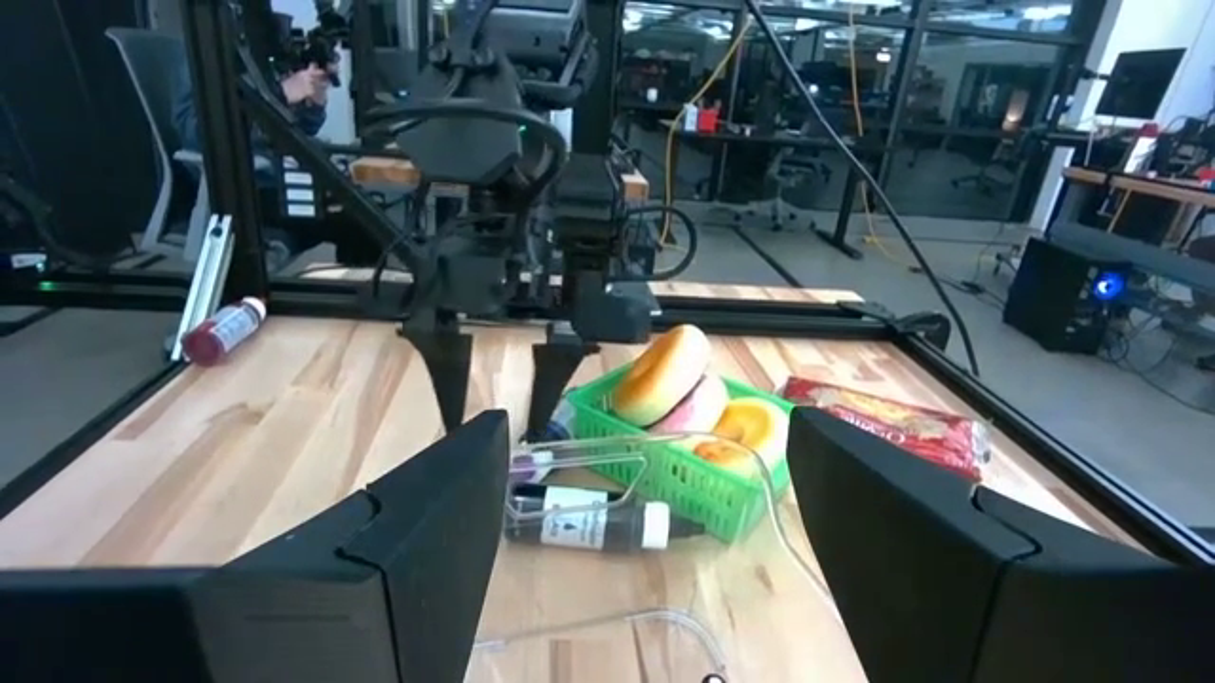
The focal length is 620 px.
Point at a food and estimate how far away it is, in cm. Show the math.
Pixel: (659, 380)
Edges: (620, 417), (704, 334)
Apparent span = √((704 − 620)² + (417 − 334)²) = 118 px
Physical span ≈ 8.2 cm
Distance = focal length × physical span ÷ apparent span = 620 × 8.2 ÷ 118 = 43.1 cm
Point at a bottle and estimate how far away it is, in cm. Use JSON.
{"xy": [209, 342], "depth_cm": 53.9}
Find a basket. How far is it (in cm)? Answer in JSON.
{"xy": [710, 496], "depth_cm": 38.2}
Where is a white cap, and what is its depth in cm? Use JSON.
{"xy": [655, 534], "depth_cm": 36.4}
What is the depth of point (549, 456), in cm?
41.9
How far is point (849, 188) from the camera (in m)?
4.449
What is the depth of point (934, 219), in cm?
485.1
